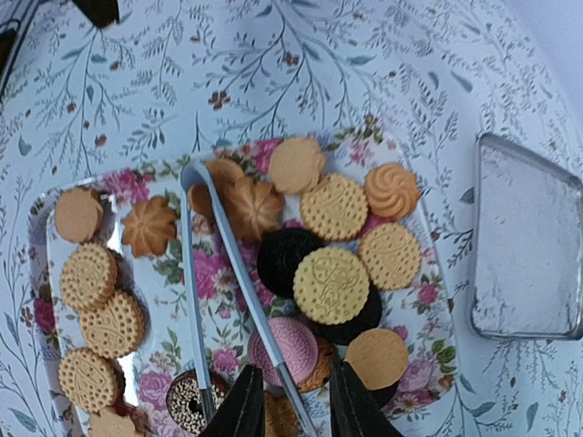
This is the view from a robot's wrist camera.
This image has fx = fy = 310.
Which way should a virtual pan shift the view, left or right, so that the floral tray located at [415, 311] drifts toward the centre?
right
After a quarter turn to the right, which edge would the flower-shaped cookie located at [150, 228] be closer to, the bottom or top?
top
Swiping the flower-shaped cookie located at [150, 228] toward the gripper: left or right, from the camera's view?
right
